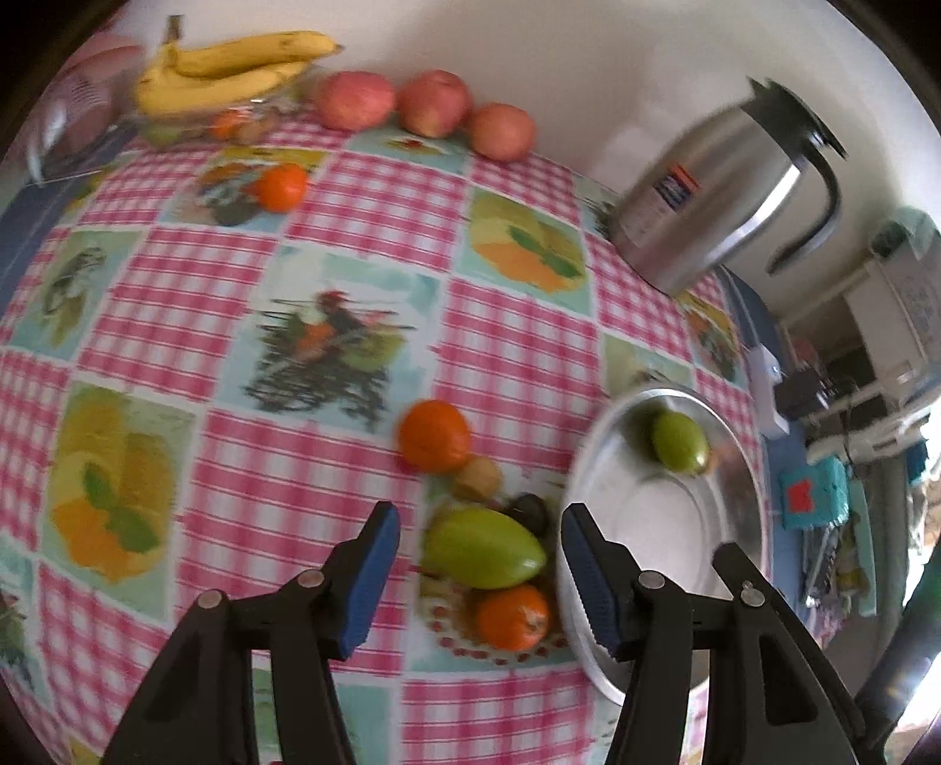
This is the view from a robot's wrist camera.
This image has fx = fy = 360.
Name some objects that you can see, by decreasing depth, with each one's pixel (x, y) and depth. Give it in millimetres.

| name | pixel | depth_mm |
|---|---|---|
| white power adapter | [764, 372] | 338 |
| red apple | [502, 132] | 270 |
| silver metal bowl | [673, 525] | 236 |
| green lime | [680, 443] | 225 |
| dark purple fruit | [529, 510] | 179 |
| orange fruit | [282, 188] | 179 |
| small brown fruit | [480, 478] | 174 |
| orange fruit | [434, 436] | 163 |
| green mango | [477, 546] | 151 |
| orange fruit | [517, 618] | 146 |

